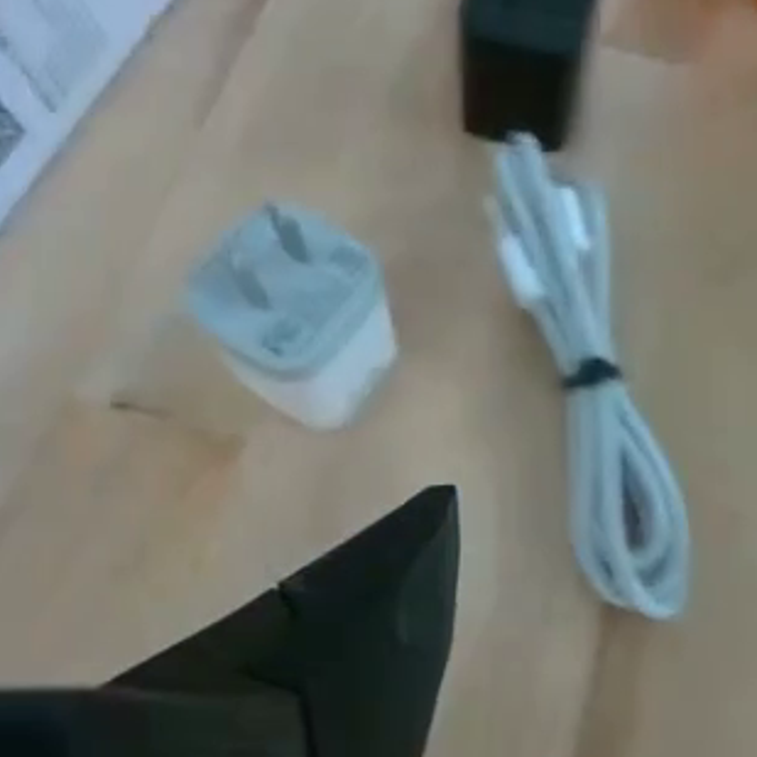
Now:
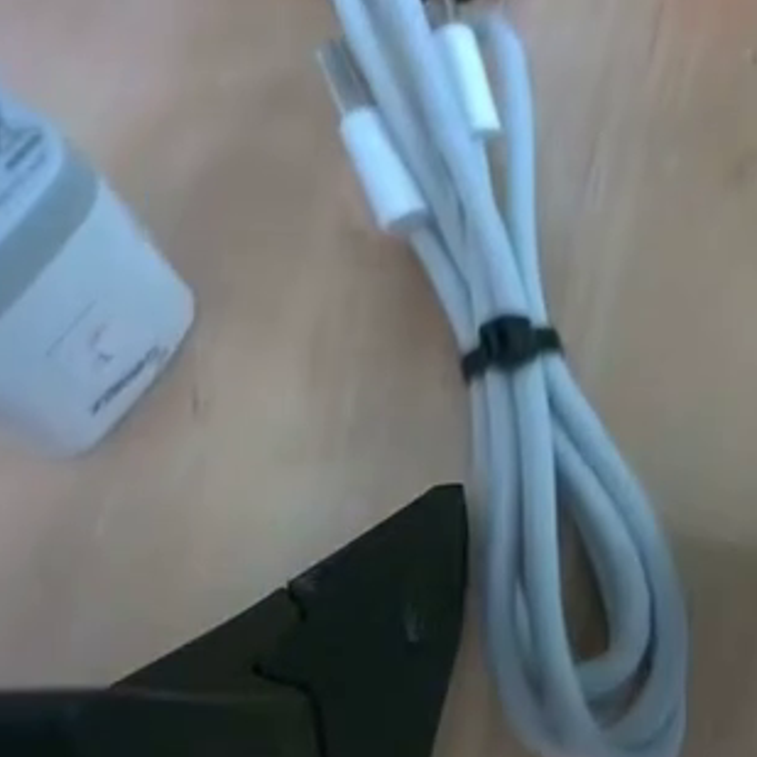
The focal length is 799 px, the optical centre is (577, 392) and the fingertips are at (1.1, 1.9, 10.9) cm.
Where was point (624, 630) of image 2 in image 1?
[655, 536]
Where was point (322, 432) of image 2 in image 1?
[471, 418]
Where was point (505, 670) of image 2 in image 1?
[588, 558]
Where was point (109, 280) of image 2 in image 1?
[369, 328]
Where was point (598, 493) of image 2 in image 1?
[641, 458]
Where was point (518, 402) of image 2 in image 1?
[597, 408]
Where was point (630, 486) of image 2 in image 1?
[659, 458]
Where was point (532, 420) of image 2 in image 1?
[602, 414]
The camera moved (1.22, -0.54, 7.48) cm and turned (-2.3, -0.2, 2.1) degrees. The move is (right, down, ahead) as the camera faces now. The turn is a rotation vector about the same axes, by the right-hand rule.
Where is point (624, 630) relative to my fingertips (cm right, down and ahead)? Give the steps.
Match in image 1: (655, 536)
Lens distortion: small
Corrected for the turn = (655, 536) rotated by (2.3, 0.2, -2.1) degrees = (662, 500)
Shift in y = 500 − 630 = -130 px
Pixels from centre = 500 − 392 = 108 px
Depth = (focal length × move down − pixels from centre × move ahead) / shift = (799 × (-0.54) − 108 × 7.48) / (-130) = (-431.46 − 807.84) / (-130) = -1239.3 / (-130) = 9.5 cm
Right of the camera = (x − centre x) × depth / focal length = (624 − 577) × 9.5 / 799 = 0.6 cm
Down from the camera = (y − centre y) × depth / focal length = (630 − 392) × 9.5 / 799 = 2.8 cm
Offset = (right, down, depth) − fingertips = (0.6, 2.8, 9.5) − (1.1, 1.9, 10.9) = (-0.5, 0.9, -1.4) cm
Would the fingertips close on that exact spot? yes
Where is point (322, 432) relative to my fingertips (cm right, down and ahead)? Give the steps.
Match in image 1: (471, 418)
Lens distortion: small
Corrected for the turn = (471, 418) rotated by (2.3, 0.2, -2.1) degrees = (474, 390)
Shift in x = 474 − 322 = 152 px
Pixels from centre = 474 − 577 = -103 px
Depth = (focal length × move right − pixels from centre × move ahead) / shift = (799 × 1.22 − (-103) × 7.48) / 152 = (974.78 − (-770.44)) / 152 = 1745.22 / 152 = 11.5 cm
Right of the camera = (x − centre x) × depth / focal length = (322 − 577) × 11.5 / 799 = -3.7 cm
Down from the camera = (y − centre y) × depth / focal length = (432 − 392) × 11.5 / 799 = 0.6 cm
Offset = (right, down, depth) − fingertips = (-3.7, 0.6, 11.5) − (1.1, 1.9, 10.9) = (-4.8, -1.3, 0.6) cm
Would the fingertips close on that exact spot? maybe
